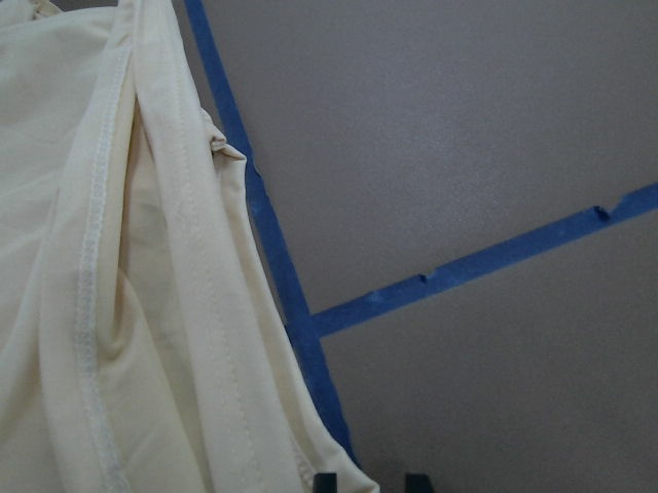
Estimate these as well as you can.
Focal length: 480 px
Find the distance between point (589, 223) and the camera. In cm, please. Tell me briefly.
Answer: Point (589, 223) has a depth from the camera of 18.7 cm.
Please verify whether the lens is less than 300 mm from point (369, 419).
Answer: Yes.
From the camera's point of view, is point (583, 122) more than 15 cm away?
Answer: Yes.
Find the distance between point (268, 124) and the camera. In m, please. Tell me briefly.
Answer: From the lens, point (268, 124) is about 0.234 m away.
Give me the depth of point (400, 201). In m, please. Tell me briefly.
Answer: In this image, the depth of point (400, 201) is roughly 0.204 m.
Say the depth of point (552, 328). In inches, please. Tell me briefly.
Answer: Looking through the camera, point (552, 328) is about 6.8 in away.
